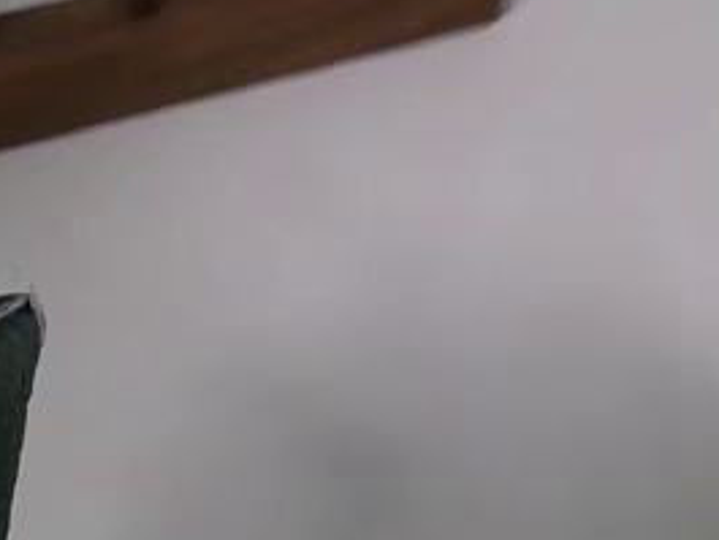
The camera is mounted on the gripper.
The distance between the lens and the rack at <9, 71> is 0.228 m.
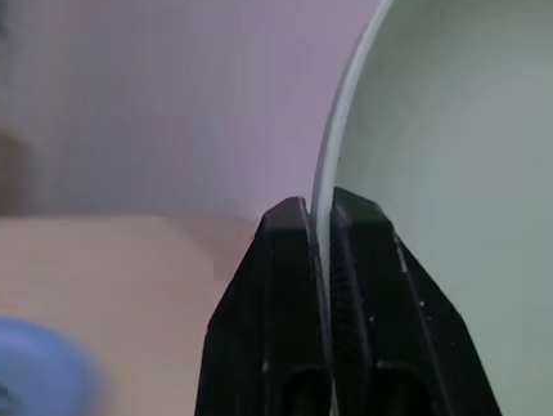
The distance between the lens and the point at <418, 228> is 0.119 m.
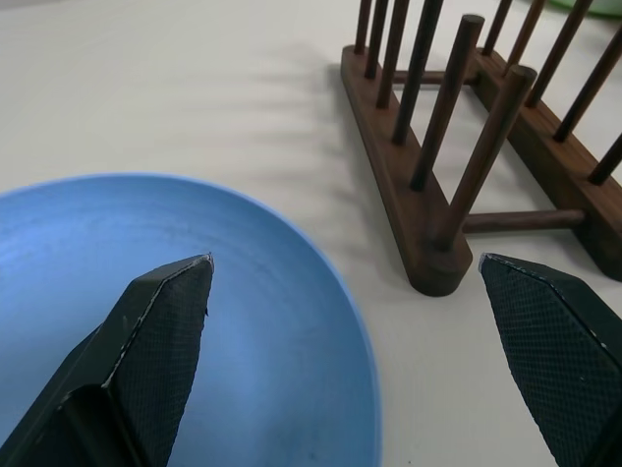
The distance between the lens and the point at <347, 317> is 0.138 m.
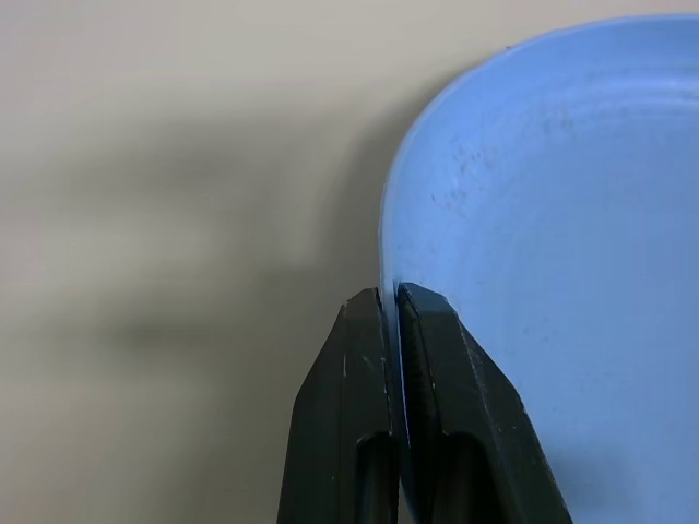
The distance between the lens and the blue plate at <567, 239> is 0.122 m.
